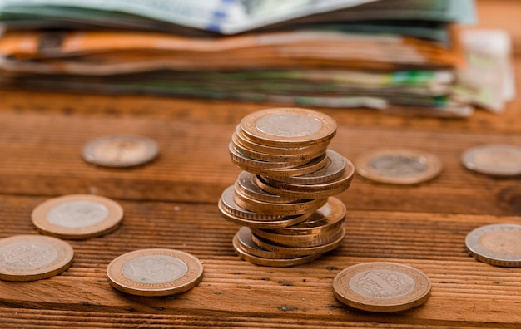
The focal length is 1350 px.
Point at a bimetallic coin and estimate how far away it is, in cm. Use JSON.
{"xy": [155, 272], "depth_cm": 36.7}
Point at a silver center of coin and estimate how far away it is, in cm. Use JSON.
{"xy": [155, 269], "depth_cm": 36.8}
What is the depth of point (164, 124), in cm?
48.3
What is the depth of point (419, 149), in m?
0.459
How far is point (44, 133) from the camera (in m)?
0.474
